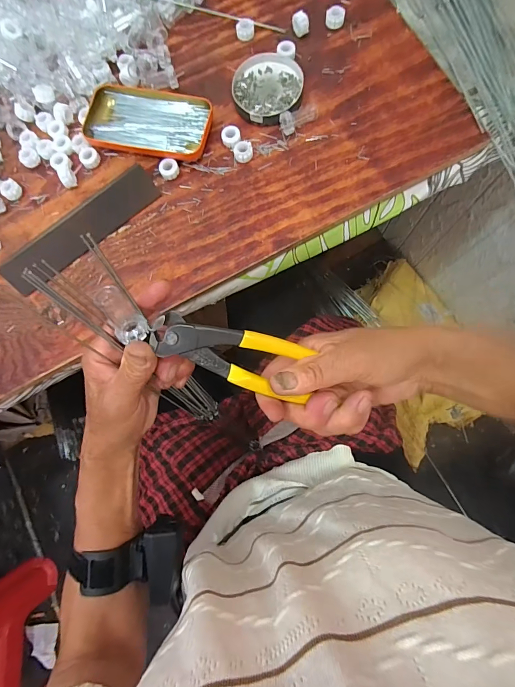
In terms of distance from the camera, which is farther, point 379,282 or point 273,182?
point 379,282

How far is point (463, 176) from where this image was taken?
1.371 ft

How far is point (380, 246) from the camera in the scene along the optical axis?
1125 mm

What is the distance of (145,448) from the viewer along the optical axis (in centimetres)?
50.0

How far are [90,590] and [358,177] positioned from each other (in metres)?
0.483

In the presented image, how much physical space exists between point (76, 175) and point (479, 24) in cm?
51.1

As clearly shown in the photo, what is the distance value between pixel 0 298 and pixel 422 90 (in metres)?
0.543

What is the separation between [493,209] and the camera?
69.2 centimetres

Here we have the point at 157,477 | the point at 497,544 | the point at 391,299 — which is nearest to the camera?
the point at 497,544

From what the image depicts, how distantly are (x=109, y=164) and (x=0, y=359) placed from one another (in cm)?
26.0

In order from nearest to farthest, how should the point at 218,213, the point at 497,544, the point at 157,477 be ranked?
the point at 497,544, the point at 218,213, the point at 157,477

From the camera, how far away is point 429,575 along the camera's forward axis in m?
0.194

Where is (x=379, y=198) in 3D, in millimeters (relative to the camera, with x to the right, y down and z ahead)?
(137, -163, 392)

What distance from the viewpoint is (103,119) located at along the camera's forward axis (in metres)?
0.422

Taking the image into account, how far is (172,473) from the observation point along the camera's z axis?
484 mm

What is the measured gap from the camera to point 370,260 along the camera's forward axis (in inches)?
44.58

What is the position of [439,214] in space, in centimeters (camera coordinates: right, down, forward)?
(43.8, -31.2, 84.1)

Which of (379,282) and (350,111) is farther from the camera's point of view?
(379,282)

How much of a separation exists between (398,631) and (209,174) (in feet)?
1.415

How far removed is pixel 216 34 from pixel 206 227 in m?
0.258

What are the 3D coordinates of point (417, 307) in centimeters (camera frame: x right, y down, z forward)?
(45.3, -10.1, 98.5)

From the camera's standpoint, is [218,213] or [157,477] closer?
[218,213]

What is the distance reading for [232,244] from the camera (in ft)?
1.281
